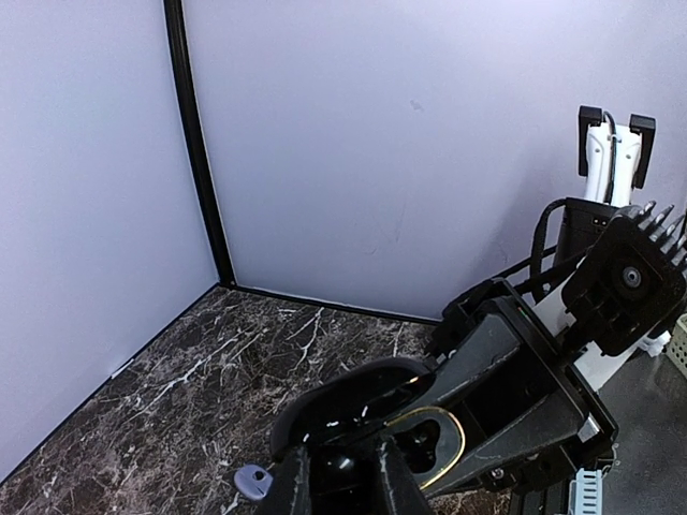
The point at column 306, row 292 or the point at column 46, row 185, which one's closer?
point at column 46, row 185

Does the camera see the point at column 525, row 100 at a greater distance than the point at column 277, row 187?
no

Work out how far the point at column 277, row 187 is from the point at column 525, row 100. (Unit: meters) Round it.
0.52

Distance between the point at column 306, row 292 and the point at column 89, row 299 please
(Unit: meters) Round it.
0.49

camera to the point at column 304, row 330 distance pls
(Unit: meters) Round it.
0.70

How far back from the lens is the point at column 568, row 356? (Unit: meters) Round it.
0.14

